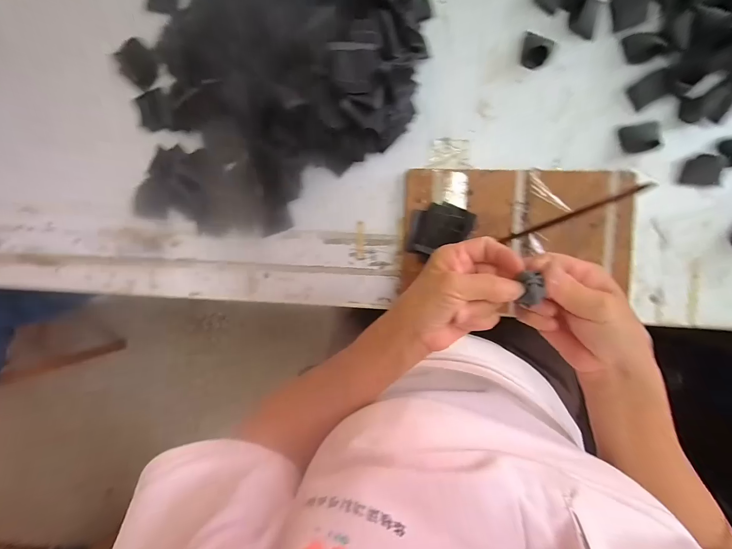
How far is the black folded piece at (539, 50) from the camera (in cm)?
37.9
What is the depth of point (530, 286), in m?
0.230
